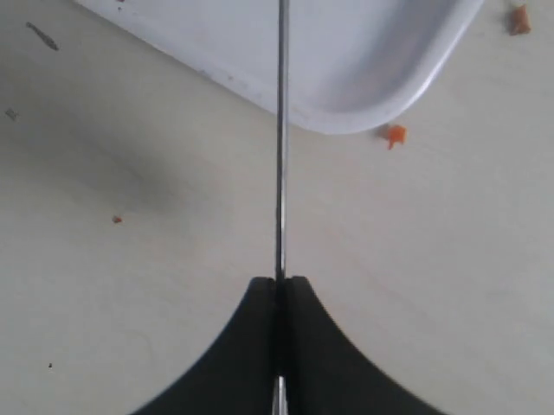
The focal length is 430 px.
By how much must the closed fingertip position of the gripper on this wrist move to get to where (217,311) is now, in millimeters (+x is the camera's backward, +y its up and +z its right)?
(-47, -14, -24)

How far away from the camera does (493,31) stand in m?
0.130

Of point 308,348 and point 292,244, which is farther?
point 292,244

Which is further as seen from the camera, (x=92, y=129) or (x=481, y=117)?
(x=92, y=129)

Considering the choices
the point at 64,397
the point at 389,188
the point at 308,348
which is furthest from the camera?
the point at 64,397

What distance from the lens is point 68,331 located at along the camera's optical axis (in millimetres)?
180

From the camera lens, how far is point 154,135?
0.507ft

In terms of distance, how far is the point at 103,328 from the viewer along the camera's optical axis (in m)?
0.177

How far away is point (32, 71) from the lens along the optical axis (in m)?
0.157

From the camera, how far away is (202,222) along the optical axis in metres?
0.159

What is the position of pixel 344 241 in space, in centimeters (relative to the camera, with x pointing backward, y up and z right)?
(-15.2, -1.8, 2.4)

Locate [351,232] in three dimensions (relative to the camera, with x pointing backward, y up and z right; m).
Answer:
(-0.151, -0.015, 0.027)

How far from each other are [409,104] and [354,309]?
0.076 metres

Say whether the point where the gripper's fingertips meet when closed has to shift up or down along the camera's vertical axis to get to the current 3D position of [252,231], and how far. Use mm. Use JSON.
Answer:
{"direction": "up", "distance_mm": 19}

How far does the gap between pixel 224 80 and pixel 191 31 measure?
0.068ft

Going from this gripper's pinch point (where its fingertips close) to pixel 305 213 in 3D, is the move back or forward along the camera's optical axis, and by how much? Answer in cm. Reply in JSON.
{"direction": "forward", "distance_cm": 3.2}

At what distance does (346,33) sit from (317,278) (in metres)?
0.085

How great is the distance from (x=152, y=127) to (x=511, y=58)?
11.9 centimetres

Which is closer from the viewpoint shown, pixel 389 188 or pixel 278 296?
pixel 278 296

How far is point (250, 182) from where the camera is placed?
6.02 inches

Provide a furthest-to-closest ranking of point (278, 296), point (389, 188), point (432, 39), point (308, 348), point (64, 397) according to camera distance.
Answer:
point (64, 397) > point (389, 188) > point (432, 39) > point (278, 296) > point (308, 348)

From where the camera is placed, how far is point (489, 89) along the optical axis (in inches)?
5.26

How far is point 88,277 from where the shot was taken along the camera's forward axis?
0.173m

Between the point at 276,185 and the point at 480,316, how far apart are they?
8.5cm

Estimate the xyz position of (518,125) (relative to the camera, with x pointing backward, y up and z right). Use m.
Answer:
(-0.135, 0.020, 0.076)

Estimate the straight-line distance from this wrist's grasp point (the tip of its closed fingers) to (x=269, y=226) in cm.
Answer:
4.1

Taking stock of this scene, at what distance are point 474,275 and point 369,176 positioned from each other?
5.0cm
